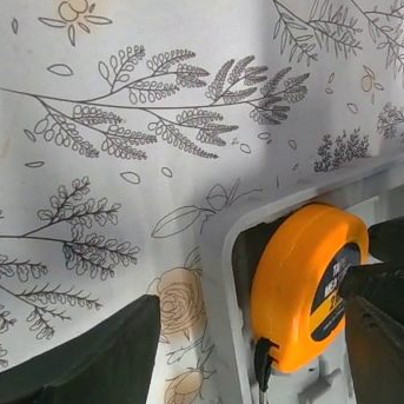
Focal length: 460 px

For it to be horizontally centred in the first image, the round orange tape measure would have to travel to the left.
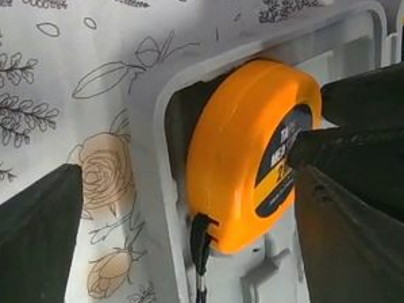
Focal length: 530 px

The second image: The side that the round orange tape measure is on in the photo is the right.
